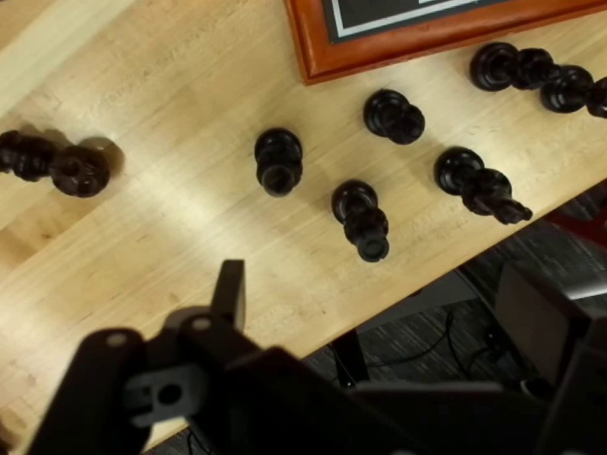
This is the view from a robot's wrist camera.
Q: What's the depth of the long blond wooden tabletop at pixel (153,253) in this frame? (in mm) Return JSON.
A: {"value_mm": 324}
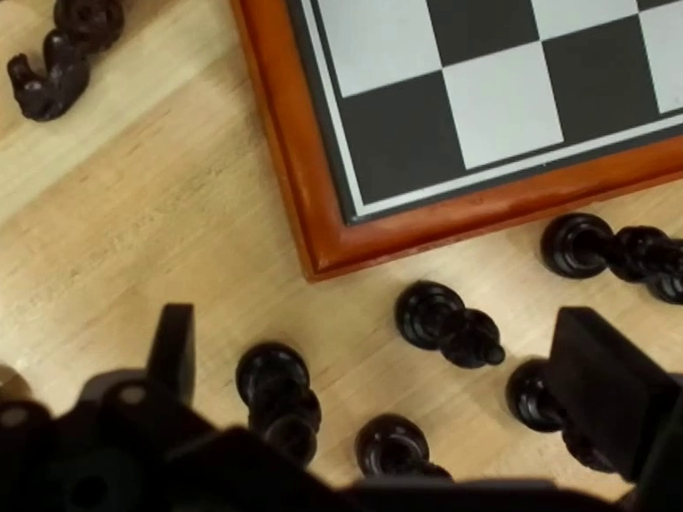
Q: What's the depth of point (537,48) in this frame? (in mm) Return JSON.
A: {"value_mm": 262}
